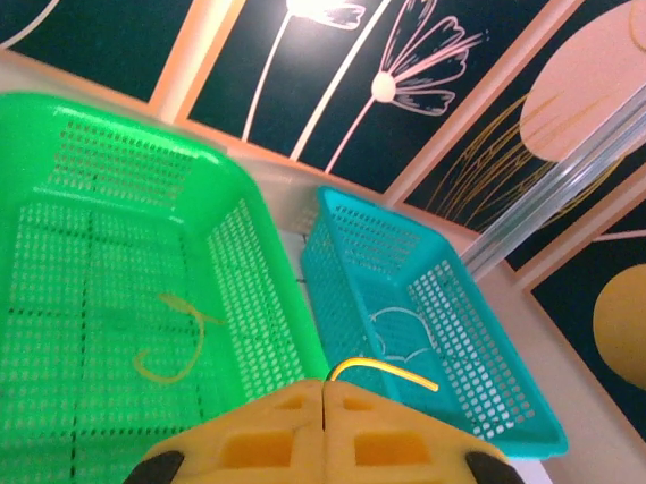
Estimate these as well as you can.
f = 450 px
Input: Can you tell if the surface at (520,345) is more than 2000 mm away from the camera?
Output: No.
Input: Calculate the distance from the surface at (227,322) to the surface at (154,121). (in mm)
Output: 233 mm.
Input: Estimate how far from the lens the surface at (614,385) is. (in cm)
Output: 64.1 cm.
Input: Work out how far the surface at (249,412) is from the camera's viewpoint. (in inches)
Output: 3.0 in.
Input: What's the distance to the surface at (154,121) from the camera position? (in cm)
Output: 48.4 cm.
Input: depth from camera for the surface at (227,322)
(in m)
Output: 0.447 m.
